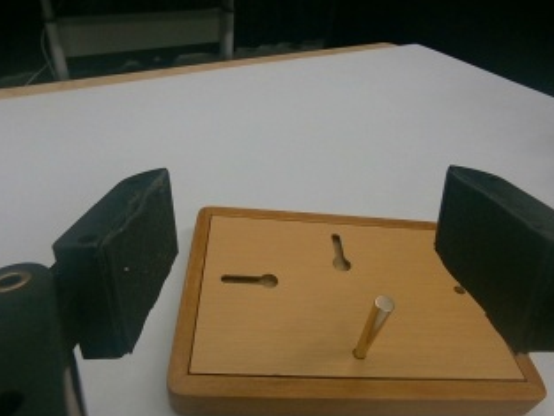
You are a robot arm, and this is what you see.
slim metal pin (x, y) = (372, 326)
